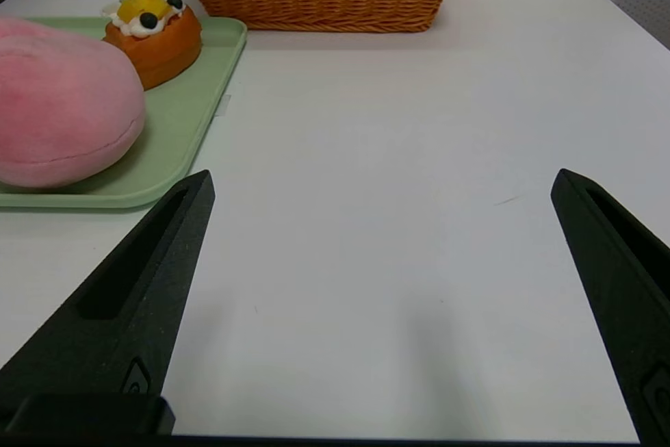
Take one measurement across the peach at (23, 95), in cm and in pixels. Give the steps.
Real span ≈ 8.9 cm
Edges: (0, 180), (42, 26)
Apparent span = sqrt((42 - 0)^2 + (180 - 26)^2) = 160 px
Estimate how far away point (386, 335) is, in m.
0.198
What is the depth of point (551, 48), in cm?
41.9
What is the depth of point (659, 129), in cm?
31.7
